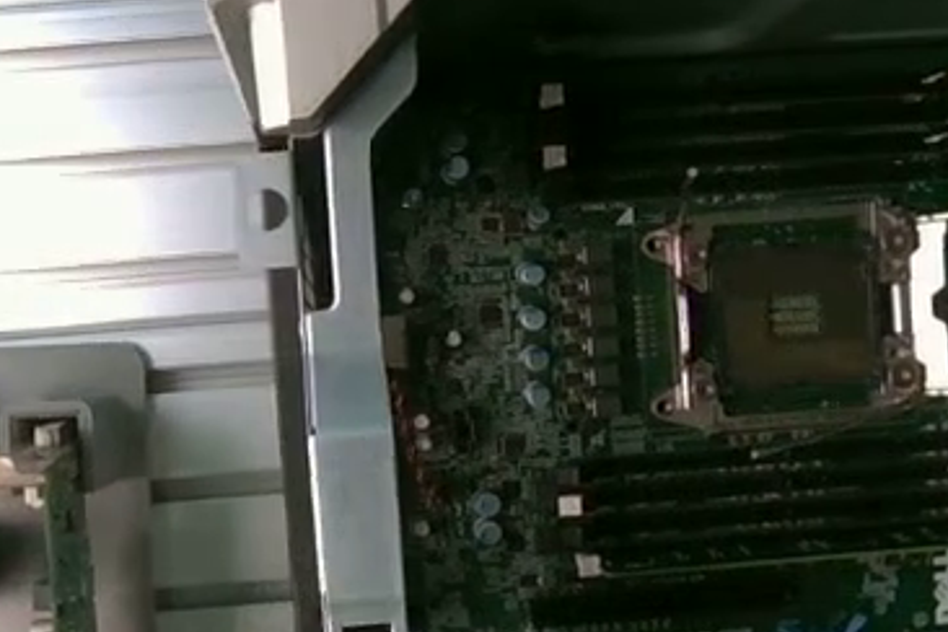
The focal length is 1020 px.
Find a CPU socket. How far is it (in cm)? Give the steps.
Location: (788, 296)
Endpoints: (673, 324), (909, 310)
Size in the image = √((909 − 673)² + (324 − 310)²) = 236 px
Real size ≈ 8.3 cm
Distance = focal length × real size / size in the image = 1020 × 8.3 / 236 = 35.9 cm
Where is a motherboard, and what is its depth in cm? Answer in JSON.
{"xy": [788, 358], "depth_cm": 35.3}
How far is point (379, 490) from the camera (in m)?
0.20
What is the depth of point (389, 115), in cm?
21.8
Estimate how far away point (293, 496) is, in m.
0.36
